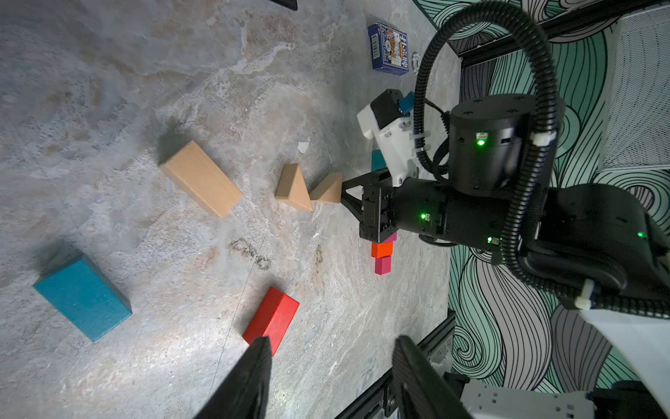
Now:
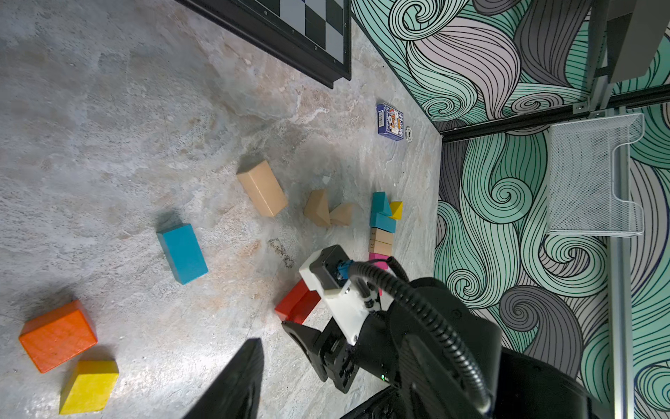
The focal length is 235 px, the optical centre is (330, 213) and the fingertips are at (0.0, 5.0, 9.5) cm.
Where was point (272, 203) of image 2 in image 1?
[216, 198]
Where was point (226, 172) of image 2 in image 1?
[141, 166]
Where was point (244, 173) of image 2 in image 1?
[162, 166]
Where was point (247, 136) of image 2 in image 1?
[165, 106]
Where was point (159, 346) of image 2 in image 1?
[93, 409]
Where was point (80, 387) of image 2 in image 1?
out of view
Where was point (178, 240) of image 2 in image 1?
[69, 282]
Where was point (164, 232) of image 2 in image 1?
[52, 273]
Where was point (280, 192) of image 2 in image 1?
[228, 181]
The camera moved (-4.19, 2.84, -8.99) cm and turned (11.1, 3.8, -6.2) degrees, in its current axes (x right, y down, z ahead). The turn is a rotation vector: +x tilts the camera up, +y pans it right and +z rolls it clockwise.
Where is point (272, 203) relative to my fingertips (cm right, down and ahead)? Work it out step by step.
In image 1: (216, 198)
Lens distortion: small
Without the rotation = (216, 198) rotated by (-11.1, -3.8, 6.2) degrees = (196, 230)
Shift in x = 196 - 272 = -76 px
Pixels from centre = 196 - 330 = -134 px
Depth = (focal length · move right - pixels from centre · move ahead) / shift = (235 · (-4.19) - (-134) · (-8.99)) / (-76) = (-984.65 - 1204.66) / (-76) = -2189.31 / (-76) = 28.8 cm
Right of the camera = (x - centre x) · depth / focal length = (272 - 330) · 28.8 / 235 = -7.1 cm
Down from the camera = (y - centre y) · depth / focal length = (203 - 213) · 28.8 / 235 = -1.2 cm
From the fingertips = (right, down, depth) - fingertips = (-7.1, -1.2, 28.8) - (0.0, 5.0, 9.5) = (-7.1, -6.2, 19.3) cm
Would the fingertips close on that exact spot? no
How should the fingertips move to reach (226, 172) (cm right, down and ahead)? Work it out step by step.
In image 1: (141, 166)
Lens distortion: small
Without the rotation = (141, 166) rotated by (-11.1, -3.8, 6.2) degrees = (124, 189)
Shift in x = 124 - 226 = -102 px
Pixels from centre = 124 - 330 = -206 px
Depth = (focal length · move right - pixels from centre · move ahead) / shift = (235 · (-4.19) - (-206) · (-8.99)) / (-102) = (-984.65 - 1851.94) / (-102) = -2836.59 / (-102) = 27.8 cm
Right of the camera ≈ -12.3 cm
Down from the camera ≈ -4.6 cm
From the fingertips = (right, down, depth) - fingertips = (-12.3, -4.6, 27.8) - (0.0, 5.0, 9.5) = (-12.3, -9.6, 18.3) cm
Would the fingertips close on that exact spot? no
